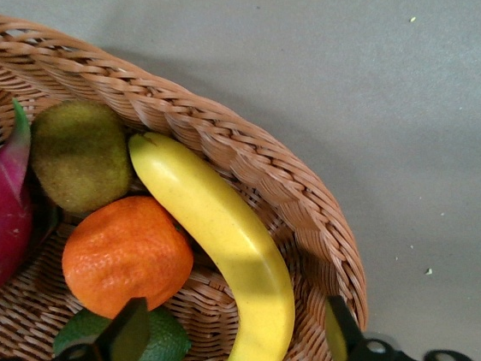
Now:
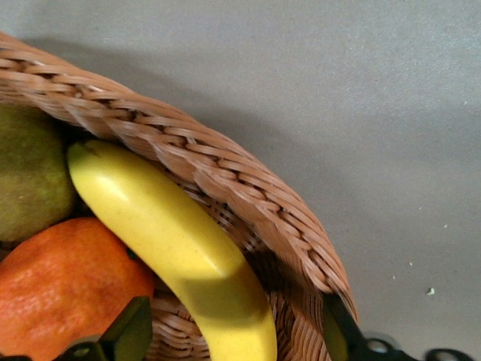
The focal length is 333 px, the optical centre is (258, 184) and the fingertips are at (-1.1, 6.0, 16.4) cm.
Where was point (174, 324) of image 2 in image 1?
[205, 293]
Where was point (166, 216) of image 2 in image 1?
[209, 195]
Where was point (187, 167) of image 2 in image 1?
[227, 154]
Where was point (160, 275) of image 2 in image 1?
[201, 243]
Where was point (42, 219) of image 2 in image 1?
[108, 195]
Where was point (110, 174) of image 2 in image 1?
[165, 159]
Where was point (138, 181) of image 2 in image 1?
[187, 166]
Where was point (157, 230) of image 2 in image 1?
[201, 206]
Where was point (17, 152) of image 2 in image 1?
[94, 140]
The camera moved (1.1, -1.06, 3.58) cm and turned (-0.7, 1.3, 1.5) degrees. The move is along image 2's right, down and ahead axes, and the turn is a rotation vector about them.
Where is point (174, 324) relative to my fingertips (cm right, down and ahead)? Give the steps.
In image 1: (205, 293)
Lens distortion: small
Corrected for the turn = (205, 293) rotated by (0.7, -1.3, -1.5) degrees = (200, 290)
Shift in y = 290 - 324 = -34 px
Pixels from centre = 290 - 184 = 106 px
Depth = (focal length * move down - pixels from centre * move ahead) / shift = (333 * (-1.06) - 106 * 3.58) / (-34) = (-352.98 - 379.48) / (-34) = -732.46 / (-34) = 21.5 cm
Right of the camera = (x - centre x) * depth / focal length = (174 - 258) * 21.5 / 333 = -5.4 cm
Down from the camera = (y - centre y) * depth / focal length = (324 - 184) * 21.5 / 333 = 9.0 cm
From the fingertips = (right, down, depth) - fingertips = (-5.4, 9.0, 21.5) - (-1.1, 6.0, 16.4) = (-4.3, 3.0, 5.1) cm
Between the fingers? no
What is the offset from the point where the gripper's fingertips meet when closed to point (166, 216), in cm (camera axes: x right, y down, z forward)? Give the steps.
In image 1: (209, 195)
Lens distortion: small
Corrected for the turn = (209, 195) rotated by (0.7, -1.3, -1.5) degrees = (202, 192)
Shift in x = 202 - 166 = 36 px
Pixels from centre = 202 - 258 = -56 px
Depth = (focal length * move right - pixels from centre * move ahead) / shift = (333 * 1.1 - (-56) * 3.58) / 36 = (366.3 - (-200.48)) / 36 = 566.78 / 36 = 15.7 cm
Right of the camera = (x - centre x) * depth / focal length = (166 - 258) * 15.7 / 333 = -4.3 cm
Down from the camera = (y - centre y) * depth / focal length = (216 - 184) * 15.7 / 333 = 1.5 cm
From the fingertips = (right, down, depth) - fingertips = (-4.3, 1.5, 15.7) - (-1.1, 6.0, 16.4) = (-3.2, -4.5, -0.7) cm
Between the fingers? no
